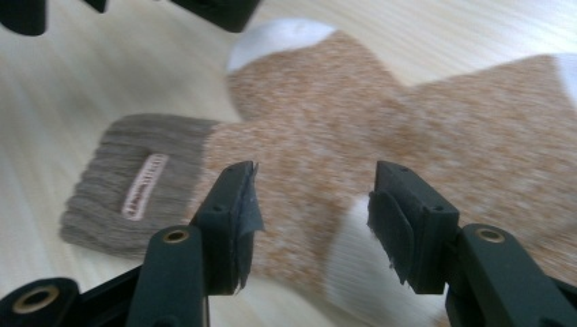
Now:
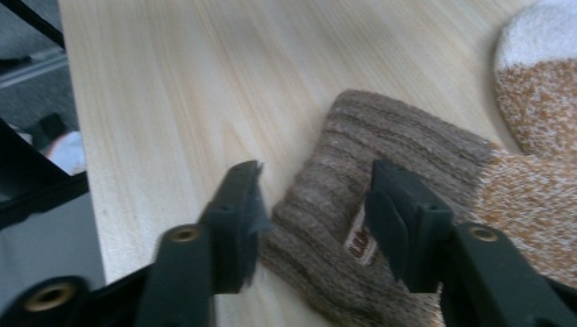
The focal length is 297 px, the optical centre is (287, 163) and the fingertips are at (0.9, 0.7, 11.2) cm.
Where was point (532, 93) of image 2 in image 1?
[242, 84]
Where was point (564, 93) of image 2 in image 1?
[259, 80]
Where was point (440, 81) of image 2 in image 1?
[201, 93]
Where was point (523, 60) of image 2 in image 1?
[236, 67]
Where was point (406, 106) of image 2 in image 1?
[160, 116]
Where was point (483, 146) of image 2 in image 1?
[206, 125]
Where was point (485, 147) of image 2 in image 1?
[207, 125]
